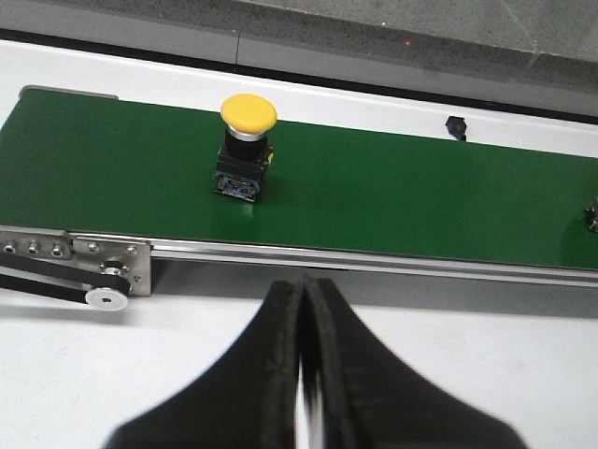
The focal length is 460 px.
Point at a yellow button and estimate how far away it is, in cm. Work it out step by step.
Position in the image: (248, 112)
Edge pixels: (222, 105), (274, 122)
Size in the image = √((274 − 222)² + (122 − 105)²) = 55 px
Real size ≈ 3.5 cm
Distance = focal length × real size / size in the image = 460 × 3.5 / 55 = 29.3 cm
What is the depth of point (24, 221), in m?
0.30
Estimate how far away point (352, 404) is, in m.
0.07
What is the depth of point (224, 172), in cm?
32.8
